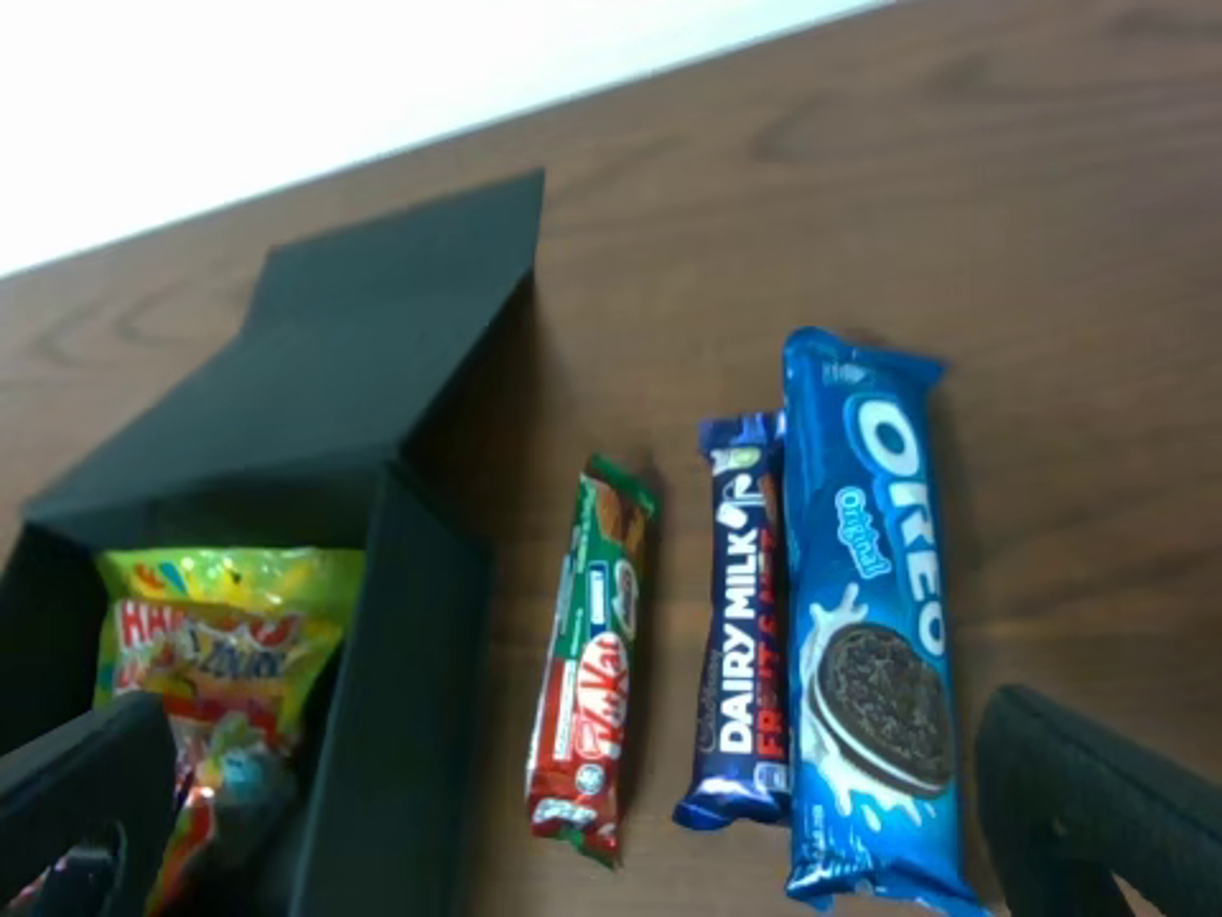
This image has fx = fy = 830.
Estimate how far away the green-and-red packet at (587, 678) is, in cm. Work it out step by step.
Actual size ≈ 13.2 cm
Endpoints: (569, 839), (612, 465)
Size in pixels = √((612 - 569)² + (839 - 465)²) = 376 px
Depth = focal length × actual size / size in pixels = 830 × 13.2 / 376 = 29.1 cm
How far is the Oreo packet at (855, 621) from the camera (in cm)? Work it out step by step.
Actual size ≈ 4.3 cm
Endpoints: (791, 622), (944, 621)
Size in pixels = √((944 - 791)² + (622 - 621)²) = 153 px
Depth = focal length × actual size / size in pixels = 830 × 4.3 / 153 = 23.3 cm
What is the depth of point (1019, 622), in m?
0.261
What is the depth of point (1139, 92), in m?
0.344
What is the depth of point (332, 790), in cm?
24.1
